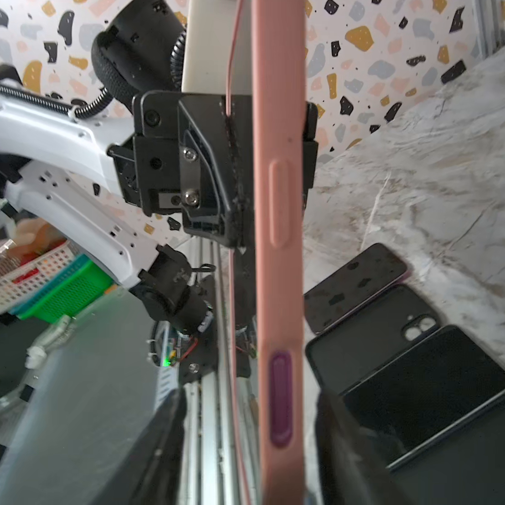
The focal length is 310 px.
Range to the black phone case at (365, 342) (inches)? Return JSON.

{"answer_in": 14.0}

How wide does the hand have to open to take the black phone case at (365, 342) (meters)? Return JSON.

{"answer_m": 0.065}

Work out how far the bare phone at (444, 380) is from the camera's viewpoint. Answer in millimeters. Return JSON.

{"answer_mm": 288}

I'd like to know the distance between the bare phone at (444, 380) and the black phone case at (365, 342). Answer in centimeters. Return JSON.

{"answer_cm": 8.4}

